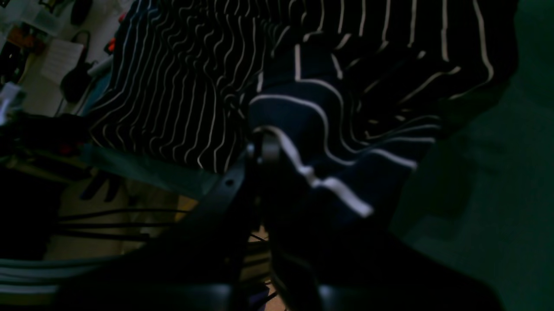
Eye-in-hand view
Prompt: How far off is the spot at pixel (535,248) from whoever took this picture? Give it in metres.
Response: 0.168 m, roughly.

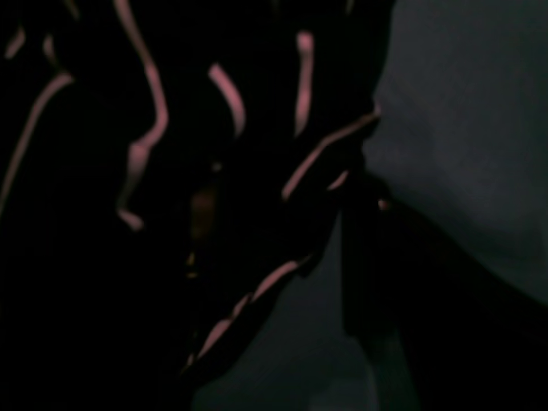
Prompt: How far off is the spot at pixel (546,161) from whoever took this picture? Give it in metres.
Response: 0.095 m, roughly.

